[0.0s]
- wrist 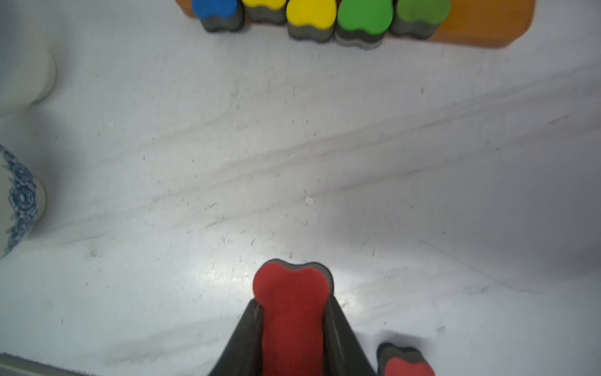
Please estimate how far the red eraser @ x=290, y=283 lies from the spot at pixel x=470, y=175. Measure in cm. 18.1
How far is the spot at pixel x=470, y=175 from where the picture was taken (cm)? 17.6
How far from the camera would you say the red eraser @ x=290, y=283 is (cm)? 8.7
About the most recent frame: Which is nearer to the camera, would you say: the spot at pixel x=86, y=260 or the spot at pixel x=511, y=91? spot at pixel x=511, y=91
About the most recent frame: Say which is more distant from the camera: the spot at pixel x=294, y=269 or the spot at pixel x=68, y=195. spot at pixel x=68, y=195
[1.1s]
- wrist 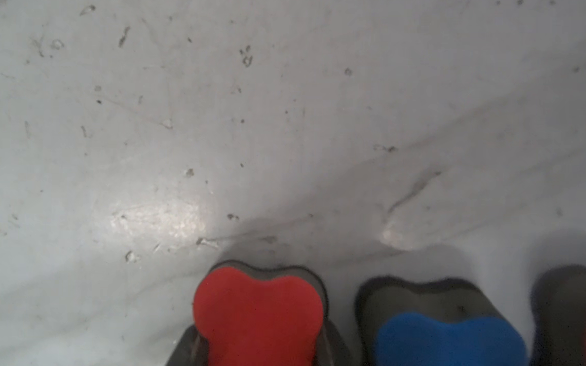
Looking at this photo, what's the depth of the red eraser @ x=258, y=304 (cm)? 9.0
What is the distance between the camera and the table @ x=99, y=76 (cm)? 9.3
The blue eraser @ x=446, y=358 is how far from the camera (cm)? 9.1
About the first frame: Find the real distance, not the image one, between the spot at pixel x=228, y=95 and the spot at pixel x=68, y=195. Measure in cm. 18.4
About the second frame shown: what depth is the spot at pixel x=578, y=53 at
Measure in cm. 9.2
